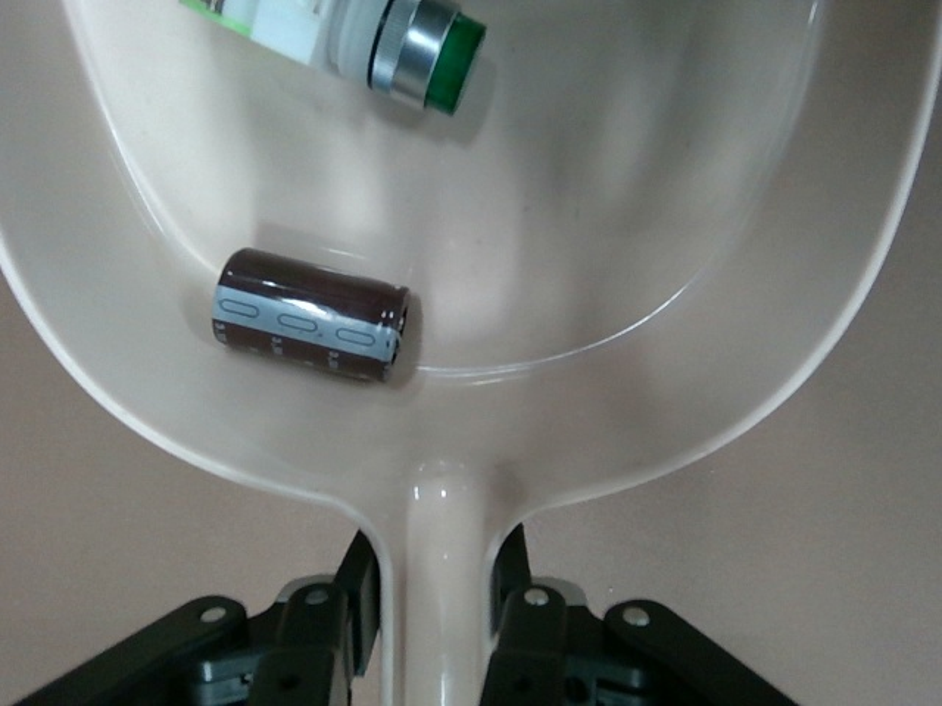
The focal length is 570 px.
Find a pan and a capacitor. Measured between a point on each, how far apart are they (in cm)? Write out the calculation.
Pan: at (618, 221), depth ≈ 18.8 cm
Capacitor: at (312, 316), depth ≈ 17.8 cm
Difference in the image plane ≈ 10.3 cm
Depth difference = 18.8 − 17.8 = 1.0 cm
Total distance = √(difference in the image plane² + depth difference²) = √(10.3² + 1.0²) = 10.3 cm
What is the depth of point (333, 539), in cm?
21.5
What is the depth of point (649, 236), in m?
0.187
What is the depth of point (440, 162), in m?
0.184
